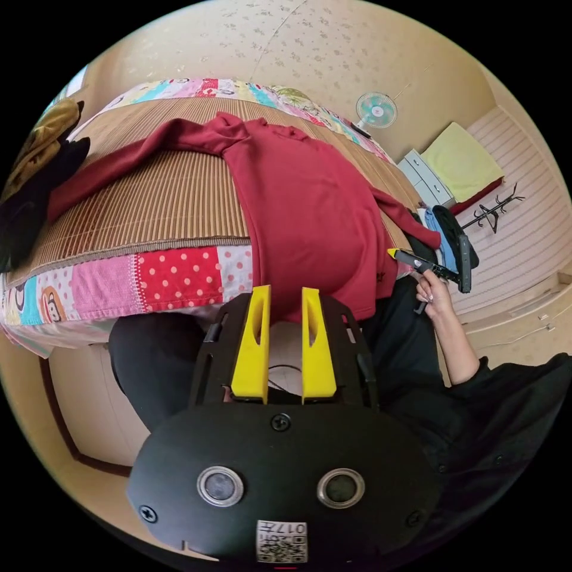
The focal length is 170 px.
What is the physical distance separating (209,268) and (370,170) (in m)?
0.991

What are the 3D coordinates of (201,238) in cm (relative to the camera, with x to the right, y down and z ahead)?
(-13.1, -8.3, 22.8)

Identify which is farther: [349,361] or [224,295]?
[224,295]

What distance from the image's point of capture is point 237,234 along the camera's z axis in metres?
0.256

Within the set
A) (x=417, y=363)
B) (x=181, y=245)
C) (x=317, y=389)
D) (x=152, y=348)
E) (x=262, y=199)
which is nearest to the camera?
(x=317, y=389)

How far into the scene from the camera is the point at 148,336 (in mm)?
178

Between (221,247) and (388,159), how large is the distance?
5.882 feet

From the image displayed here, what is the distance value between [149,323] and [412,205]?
4.373ft

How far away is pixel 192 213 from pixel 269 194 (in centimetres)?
14.2

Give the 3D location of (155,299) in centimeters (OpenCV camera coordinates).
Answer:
(-19.6, 1.0, 20.3)

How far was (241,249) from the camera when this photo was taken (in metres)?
0.256

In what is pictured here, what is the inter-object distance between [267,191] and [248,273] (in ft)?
0.536

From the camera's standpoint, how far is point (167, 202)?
224 millimetres

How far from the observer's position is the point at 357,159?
70.7 cm

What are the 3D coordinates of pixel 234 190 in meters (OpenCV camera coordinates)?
(-0.105, -0.200, 0.286)

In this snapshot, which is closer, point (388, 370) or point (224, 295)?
point (224, 295)

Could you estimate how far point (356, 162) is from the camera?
26.48 inches

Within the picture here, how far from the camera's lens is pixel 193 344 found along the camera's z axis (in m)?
0.221

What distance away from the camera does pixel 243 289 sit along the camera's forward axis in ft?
0.880

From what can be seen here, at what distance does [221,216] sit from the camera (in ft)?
0.841

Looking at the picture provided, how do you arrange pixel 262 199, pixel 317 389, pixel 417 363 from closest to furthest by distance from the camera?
pixel 317 389, pixel 262 199, pixel 417 363

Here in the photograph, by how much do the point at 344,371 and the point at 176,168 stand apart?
0.440m
